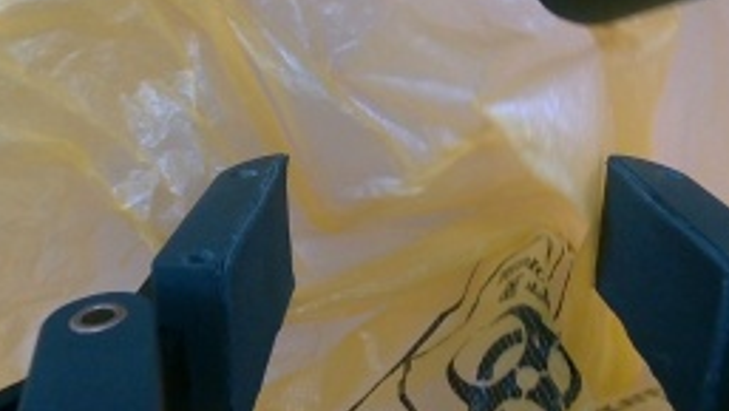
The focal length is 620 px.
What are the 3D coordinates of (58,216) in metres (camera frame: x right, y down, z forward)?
(-0.122, 0.004, 0.252)

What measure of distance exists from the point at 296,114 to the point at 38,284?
0.121 meters

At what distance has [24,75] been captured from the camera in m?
0.254

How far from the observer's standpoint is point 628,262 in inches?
3.58

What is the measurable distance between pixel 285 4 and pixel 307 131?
0.057m

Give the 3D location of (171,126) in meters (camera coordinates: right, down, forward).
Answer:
(-0.077, -0.032, 0.249)

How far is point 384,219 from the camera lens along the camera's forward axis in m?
0.230

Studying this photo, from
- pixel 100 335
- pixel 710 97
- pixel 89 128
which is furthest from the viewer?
pixel 89 128

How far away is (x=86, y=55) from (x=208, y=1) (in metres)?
0.055

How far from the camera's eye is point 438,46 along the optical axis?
245 mm

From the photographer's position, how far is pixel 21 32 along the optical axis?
0.256 m

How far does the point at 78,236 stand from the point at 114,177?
2.7cm

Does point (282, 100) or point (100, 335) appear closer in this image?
point (100, 335)

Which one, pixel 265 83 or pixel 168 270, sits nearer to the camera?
pixel 168 270

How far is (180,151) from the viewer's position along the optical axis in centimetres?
24.6

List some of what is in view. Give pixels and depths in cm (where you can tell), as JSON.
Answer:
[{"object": "black biohazard symbol", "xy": [514, 369]}, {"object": "yellow bag", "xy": [222, 80], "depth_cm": 24.9}]

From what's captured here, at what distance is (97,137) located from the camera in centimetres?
25.2

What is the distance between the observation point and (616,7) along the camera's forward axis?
0.084 metres
